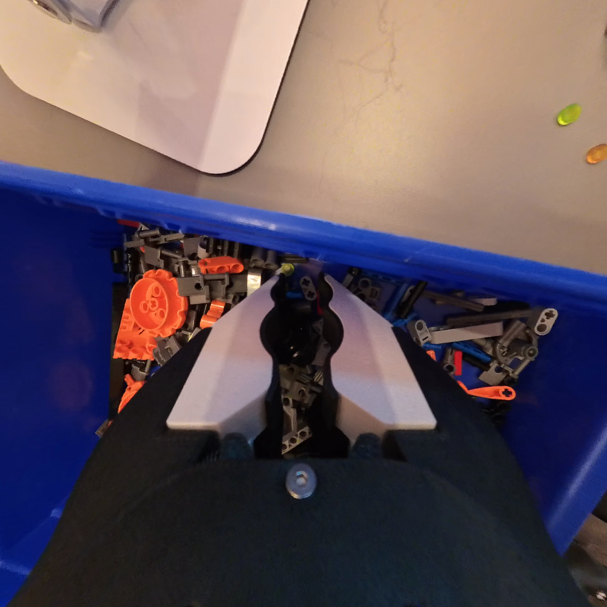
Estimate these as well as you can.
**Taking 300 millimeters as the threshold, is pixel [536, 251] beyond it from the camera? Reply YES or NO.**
NO

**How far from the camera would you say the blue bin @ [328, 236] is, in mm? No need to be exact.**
About 54 millimeters

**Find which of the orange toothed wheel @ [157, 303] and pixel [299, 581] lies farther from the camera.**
The orange toothed wheel @ [157, 303]

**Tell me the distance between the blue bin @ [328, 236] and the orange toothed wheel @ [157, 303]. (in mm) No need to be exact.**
About 130 millimeters

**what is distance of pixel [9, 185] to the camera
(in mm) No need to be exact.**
About 63 millimeters

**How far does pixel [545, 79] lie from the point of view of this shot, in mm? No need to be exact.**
About 122 millimeters

